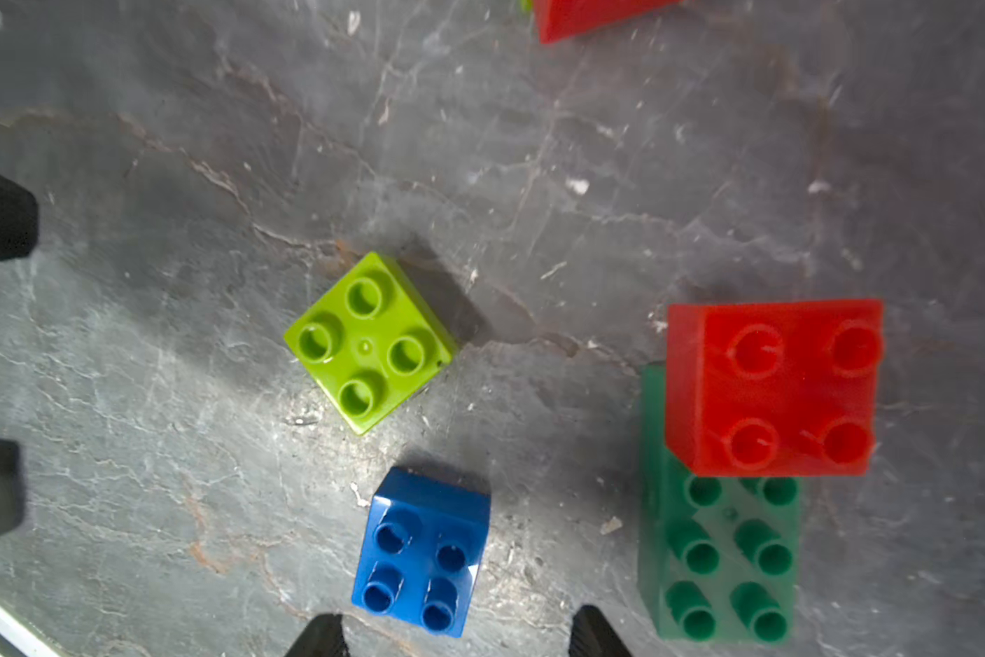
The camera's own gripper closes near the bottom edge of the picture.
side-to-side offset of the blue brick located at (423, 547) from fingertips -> 9 mm to the left.
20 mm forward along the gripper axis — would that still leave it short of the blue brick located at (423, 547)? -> Yes.
